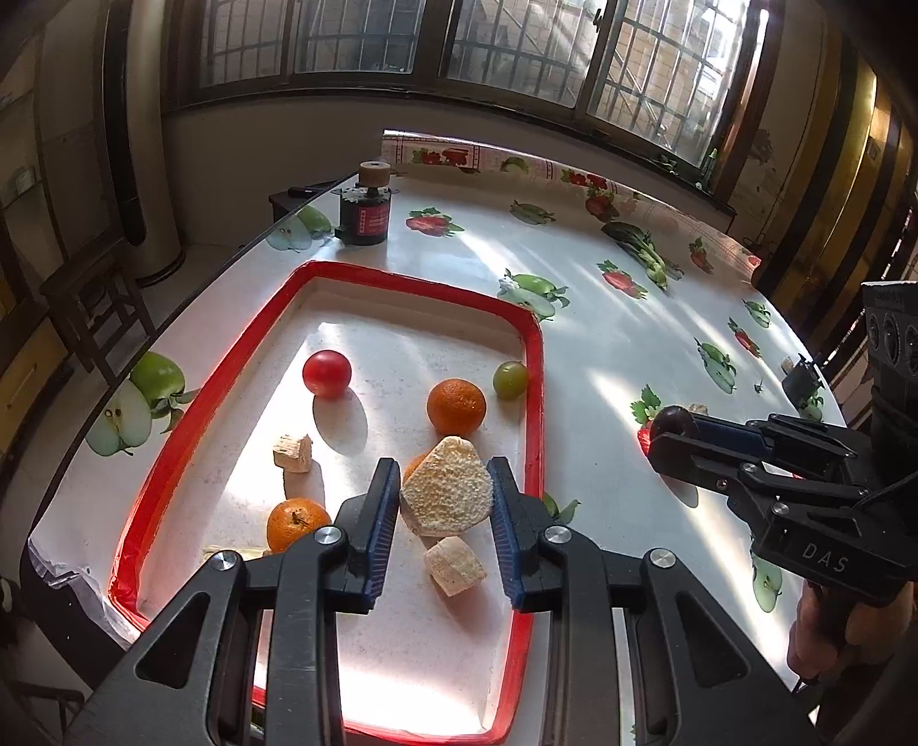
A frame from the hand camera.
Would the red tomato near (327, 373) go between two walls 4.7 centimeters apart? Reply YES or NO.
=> YES
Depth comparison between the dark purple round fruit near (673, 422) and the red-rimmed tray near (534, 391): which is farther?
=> the red-rimmed tray
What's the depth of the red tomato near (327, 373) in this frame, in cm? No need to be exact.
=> 21 centimeters
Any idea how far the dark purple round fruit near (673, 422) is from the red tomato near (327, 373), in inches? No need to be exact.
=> 8 inches
